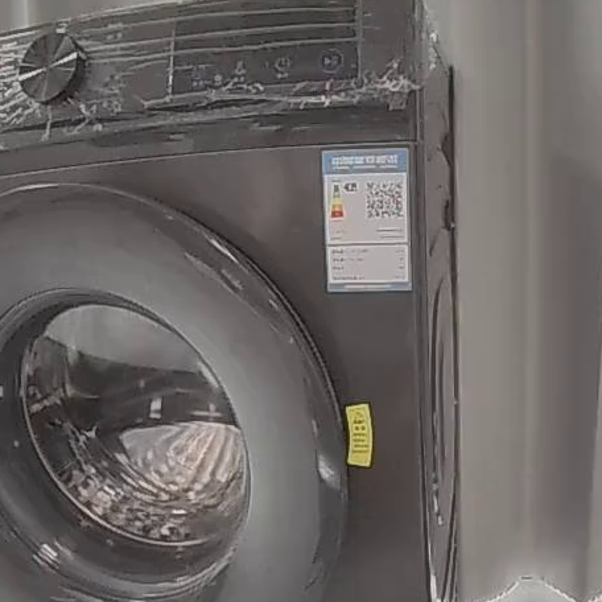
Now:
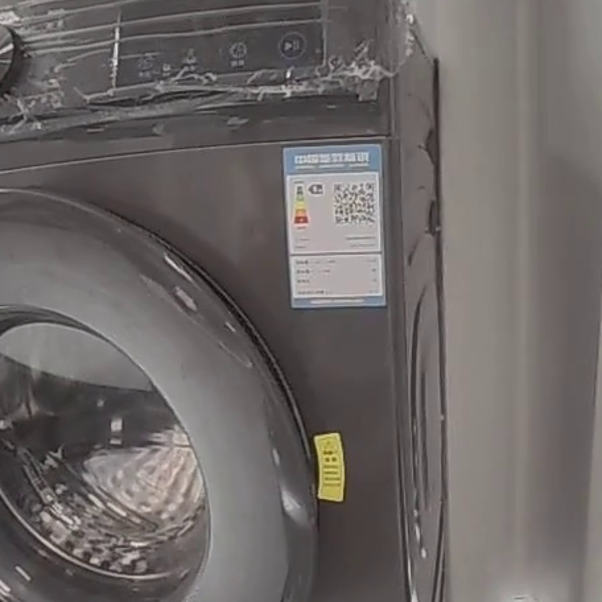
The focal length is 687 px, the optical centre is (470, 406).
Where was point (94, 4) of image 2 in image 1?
[150, 19]
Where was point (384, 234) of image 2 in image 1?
[410, 228]
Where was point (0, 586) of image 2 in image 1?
[48, 551]
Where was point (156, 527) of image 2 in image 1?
[187, 500]
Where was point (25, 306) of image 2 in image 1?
[83, 289]
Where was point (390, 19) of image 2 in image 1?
[416, 37]
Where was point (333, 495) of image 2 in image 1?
[362, 461]
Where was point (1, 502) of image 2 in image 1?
[47, 475]
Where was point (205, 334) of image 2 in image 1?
[251, 315]
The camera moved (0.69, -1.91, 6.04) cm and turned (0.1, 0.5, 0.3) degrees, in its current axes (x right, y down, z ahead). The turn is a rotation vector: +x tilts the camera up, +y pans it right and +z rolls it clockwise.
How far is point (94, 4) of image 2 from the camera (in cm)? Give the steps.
In image 1: (150, 19)
Lens distortion: too large to triangulate
Depth ≈ 40.4 cm
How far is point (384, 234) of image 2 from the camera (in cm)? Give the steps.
In image 1: (410, 228)
Lens distortion: small
With the camera's turn undone = (410, 228) rotated by (-0.1, -0.5, -0.3) degrees = (403, 229)
Shift in x = 403 - 384 = 19 px
Pixels from centre = 403 - 470 = -67 px
Depth = (focal length * move right - pixels from centre * move ahead) / shift = (687 * 0.69 - (-67) * 6.04) / 19 = (474.03 - (-404.68)) / 19 = 878.71 / 19 = 46.2 cm
